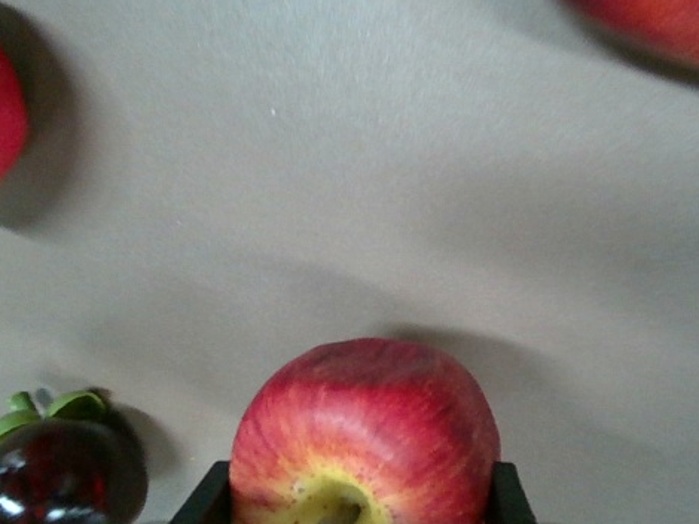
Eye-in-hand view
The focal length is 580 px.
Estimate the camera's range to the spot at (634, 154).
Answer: 6.5 inches.
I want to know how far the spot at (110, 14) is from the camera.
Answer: 8.1 inches.
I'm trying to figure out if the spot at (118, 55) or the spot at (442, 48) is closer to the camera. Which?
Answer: The spot at (442, 48).
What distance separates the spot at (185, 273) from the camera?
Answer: 8.7 inches.
